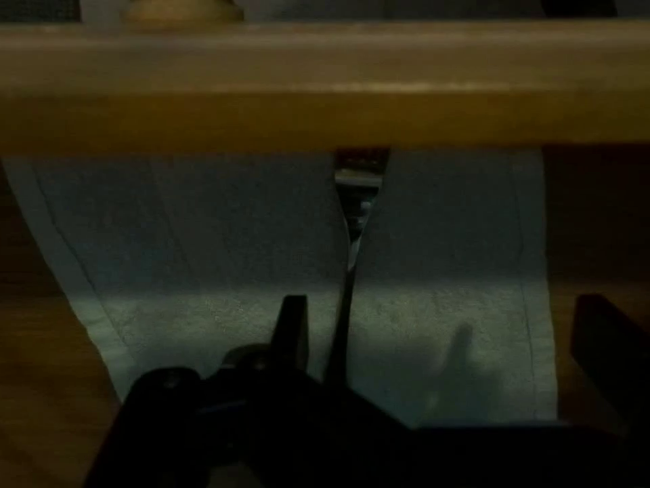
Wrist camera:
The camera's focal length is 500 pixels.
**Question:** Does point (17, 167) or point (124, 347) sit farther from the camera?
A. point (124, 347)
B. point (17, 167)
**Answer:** A

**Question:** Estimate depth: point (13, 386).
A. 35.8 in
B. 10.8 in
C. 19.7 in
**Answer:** B

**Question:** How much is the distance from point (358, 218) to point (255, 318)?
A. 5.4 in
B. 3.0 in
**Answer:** B

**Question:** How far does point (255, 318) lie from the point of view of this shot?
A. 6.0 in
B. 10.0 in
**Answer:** B

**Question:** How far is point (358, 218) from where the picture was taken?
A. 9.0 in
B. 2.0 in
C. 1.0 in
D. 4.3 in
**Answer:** A

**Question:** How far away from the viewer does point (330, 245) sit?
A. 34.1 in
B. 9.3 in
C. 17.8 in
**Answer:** B

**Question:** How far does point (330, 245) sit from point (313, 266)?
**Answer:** 0.5 in

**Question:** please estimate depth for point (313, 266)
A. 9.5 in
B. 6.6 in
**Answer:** A

